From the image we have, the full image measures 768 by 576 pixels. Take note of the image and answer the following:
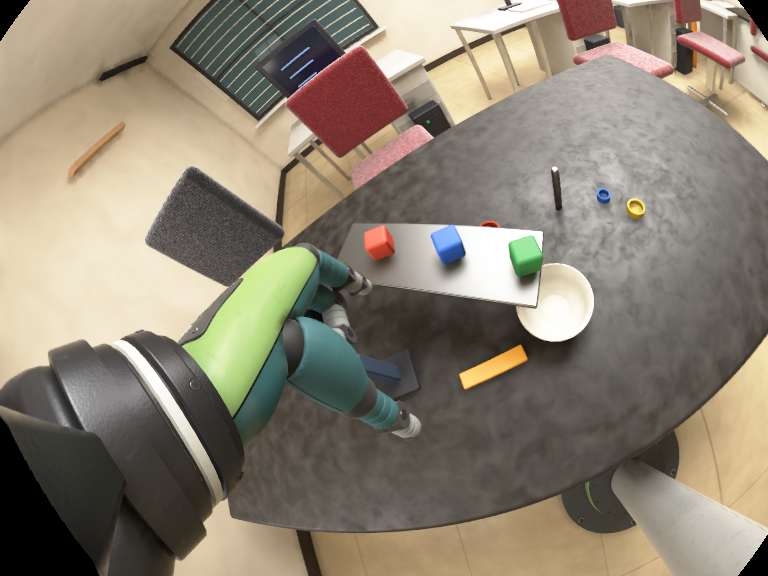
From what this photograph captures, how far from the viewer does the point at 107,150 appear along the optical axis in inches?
42.98

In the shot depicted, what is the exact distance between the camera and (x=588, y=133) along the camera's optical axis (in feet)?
1.560

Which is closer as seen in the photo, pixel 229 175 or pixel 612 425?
pixel 612 425

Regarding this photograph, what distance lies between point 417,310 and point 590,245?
1.223 ft

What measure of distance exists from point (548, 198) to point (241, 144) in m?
3.566

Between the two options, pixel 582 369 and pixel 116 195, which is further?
pixel 116 195

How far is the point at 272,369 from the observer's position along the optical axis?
79 millimetres

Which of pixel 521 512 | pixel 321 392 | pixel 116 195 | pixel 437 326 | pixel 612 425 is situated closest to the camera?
pixel 321 392

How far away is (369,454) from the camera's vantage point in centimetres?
48.3

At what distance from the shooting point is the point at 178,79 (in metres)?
1.931

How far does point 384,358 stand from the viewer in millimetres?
560

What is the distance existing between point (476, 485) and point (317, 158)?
3515 mm

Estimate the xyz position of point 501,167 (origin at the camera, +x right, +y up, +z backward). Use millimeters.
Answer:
(287, 295, -586)

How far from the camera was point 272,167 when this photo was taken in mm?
3278

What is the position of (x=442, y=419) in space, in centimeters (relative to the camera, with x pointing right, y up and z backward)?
(10.4, -23.3, -44.2)

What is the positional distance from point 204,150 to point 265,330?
308.6cm

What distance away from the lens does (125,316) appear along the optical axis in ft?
3.304

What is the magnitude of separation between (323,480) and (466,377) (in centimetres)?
40.2

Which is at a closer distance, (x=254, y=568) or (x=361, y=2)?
(x=254, y=568)

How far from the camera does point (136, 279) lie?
1.149 metres

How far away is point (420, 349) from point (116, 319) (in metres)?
1.535

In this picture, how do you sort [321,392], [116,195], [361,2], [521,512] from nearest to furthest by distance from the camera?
[321,392], [521,512], [116,195], [361,2]

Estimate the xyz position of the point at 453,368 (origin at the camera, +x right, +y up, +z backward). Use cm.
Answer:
(12.6, -14.5, -47.2)
